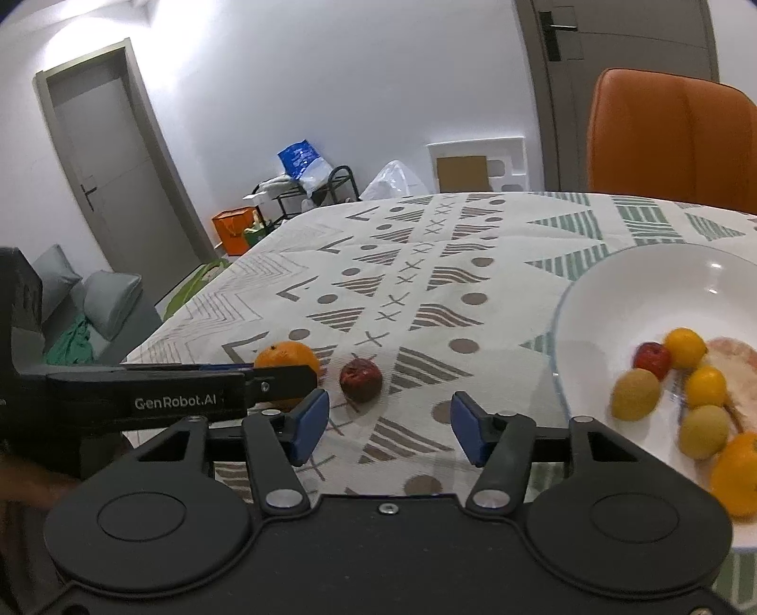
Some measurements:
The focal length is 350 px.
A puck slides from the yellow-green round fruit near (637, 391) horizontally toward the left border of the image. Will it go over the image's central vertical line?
yes
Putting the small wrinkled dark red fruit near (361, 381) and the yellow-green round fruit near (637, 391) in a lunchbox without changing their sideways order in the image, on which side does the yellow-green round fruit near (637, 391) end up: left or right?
right
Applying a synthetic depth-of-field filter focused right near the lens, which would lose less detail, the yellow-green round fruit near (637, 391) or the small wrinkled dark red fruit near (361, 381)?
the yellow-green round fruit
